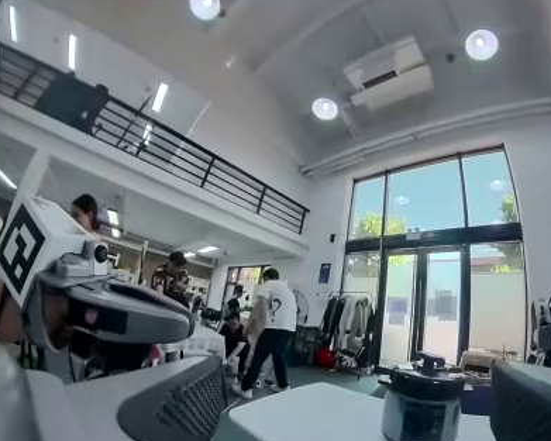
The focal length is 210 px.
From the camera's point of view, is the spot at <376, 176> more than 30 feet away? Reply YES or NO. NO.
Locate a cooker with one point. <423, 409>
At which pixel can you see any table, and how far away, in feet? <314, 437>, 1.7 feet
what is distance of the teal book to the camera No teal book visible.
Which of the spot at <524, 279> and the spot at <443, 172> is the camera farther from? The spot at <443, 172>.
